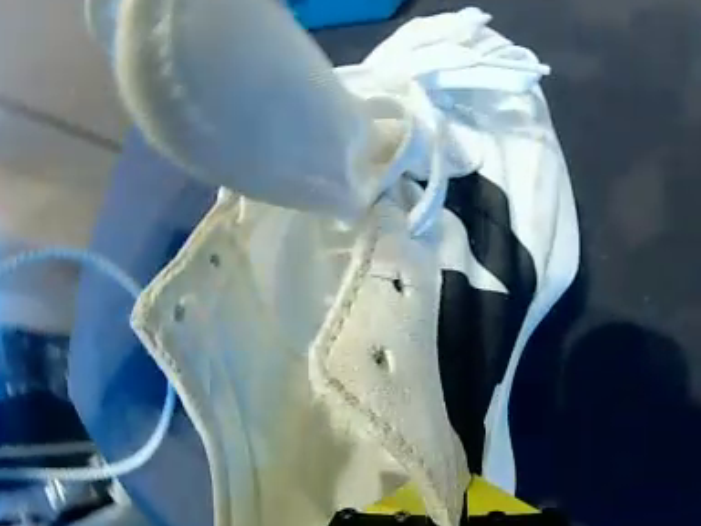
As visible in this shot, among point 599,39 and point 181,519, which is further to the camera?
point 181,519

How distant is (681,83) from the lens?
17.6 centimetres

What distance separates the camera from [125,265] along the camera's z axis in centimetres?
51.6

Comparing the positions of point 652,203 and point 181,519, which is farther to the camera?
point 181,519

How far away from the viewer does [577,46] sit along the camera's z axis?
8.86 inches

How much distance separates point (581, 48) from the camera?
0.732 ft

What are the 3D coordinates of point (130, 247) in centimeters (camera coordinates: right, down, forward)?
(-33.6, -3.8, 51.6)

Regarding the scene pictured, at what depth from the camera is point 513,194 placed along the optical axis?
4.65 inches

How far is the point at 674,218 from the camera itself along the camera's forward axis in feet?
0.55

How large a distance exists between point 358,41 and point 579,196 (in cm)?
26.9

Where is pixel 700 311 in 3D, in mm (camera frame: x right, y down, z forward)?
(190, 18, 146)

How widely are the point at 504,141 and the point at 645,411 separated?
164 mm

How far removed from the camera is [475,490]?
0.09 metres

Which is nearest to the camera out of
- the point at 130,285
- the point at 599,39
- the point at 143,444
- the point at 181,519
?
the point at 599,39

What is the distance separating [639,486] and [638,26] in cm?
33.7

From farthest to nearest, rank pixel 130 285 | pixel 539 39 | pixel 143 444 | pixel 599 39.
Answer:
pixel 130 285, pixel 143 444, pixel 539 39, pixel 599 39

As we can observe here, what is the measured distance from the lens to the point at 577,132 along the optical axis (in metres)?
0.21

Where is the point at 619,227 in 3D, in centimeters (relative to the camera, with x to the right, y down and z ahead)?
(15.3, -2.7, 18.4)

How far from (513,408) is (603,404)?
0.05 metres

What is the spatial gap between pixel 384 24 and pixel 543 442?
386mm

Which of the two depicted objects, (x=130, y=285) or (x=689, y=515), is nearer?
(x=689, y=515)

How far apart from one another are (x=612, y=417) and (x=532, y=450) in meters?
0.05

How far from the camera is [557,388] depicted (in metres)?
0.18
